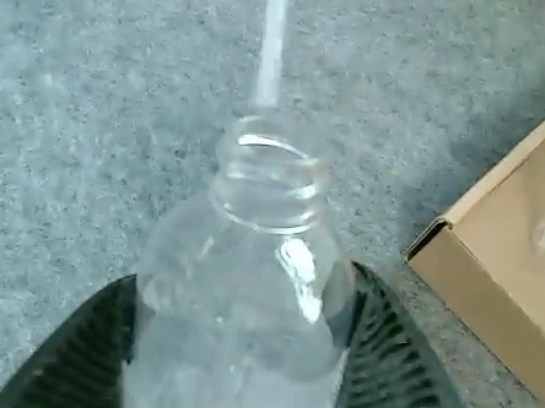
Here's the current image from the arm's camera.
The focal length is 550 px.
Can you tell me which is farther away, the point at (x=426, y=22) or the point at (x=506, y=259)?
point at (x=426, y=22)
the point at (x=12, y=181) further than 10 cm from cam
Yes.
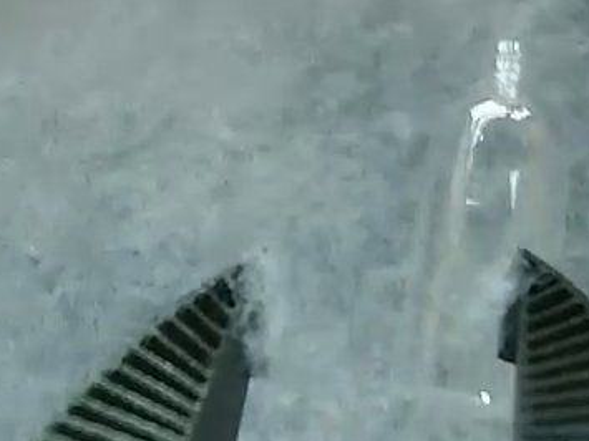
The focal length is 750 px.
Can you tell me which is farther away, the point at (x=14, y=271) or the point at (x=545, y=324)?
point at (x=14, y=271)
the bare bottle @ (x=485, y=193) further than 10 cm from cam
Yes.
